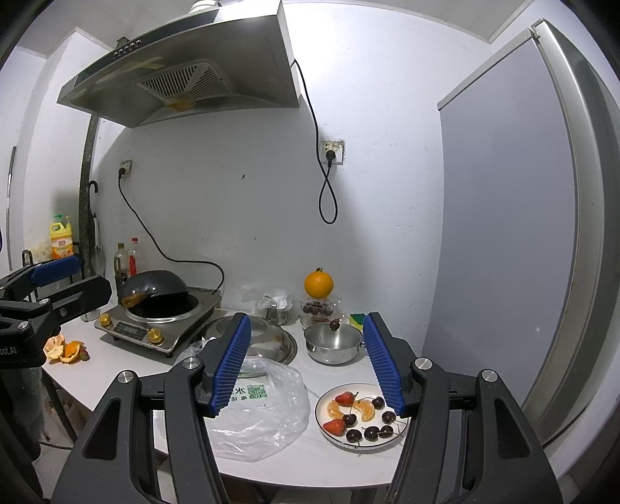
Query: Distance, the spot at pixel (453, 429) to the upturned wok at (154, 287) (mm)?
Result: roughly 1004 millimetres
Query: farther from camera: the crumpled plastic bag at (263, 415) or the orange at (318, 283)?
Result: the orange
Query: is the camera less than 1000 millimetres away from the white plate at (319, 406)
Result: yes
